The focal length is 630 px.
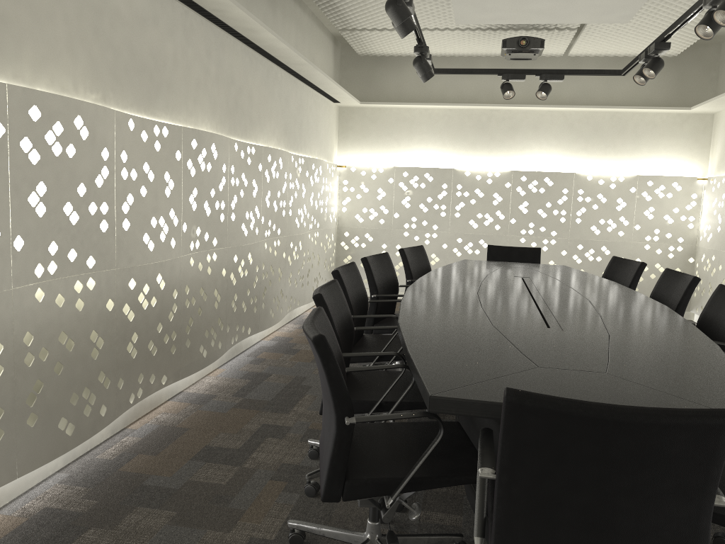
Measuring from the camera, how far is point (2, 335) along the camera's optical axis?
2012 millimetres

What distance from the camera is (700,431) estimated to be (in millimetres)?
1132

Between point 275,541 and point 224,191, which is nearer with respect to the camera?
point 275,541

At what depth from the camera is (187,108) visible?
3.30m

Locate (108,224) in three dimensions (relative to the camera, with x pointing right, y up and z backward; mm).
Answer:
(-1036, 192, -2563)

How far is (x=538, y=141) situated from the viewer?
637cm

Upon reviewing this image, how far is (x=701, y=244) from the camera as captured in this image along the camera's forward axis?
19.3ft

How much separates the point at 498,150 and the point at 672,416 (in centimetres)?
559

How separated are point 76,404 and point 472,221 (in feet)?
15.9

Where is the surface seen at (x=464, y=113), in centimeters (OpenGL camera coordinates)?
(105, 163, -647)

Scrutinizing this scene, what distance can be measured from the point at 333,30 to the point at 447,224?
7.30 feet

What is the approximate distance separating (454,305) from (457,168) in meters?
4.09

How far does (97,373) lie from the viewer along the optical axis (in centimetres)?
254

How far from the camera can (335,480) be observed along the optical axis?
64.3 inches

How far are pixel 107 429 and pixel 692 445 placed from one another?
7.82 ft

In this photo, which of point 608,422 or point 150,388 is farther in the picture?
point 150,388

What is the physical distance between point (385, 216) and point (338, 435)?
5079 millimetres

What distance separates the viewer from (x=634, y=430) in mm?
1139

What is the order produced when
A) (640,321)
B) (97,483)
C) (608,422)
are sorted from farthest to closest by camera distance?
(640,321), (97,483), (608,422)

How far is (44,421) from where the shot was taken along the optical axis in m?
2.24

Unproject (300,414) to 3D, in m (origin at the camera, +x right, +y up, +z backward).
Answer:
(-0.31, -0.72, -3.15)

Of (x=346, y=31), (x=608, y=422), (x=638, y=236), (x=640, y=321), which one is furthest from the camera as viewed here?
(x=638, y=236)

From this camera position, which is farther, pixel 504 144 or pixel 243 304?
pixel 504 144
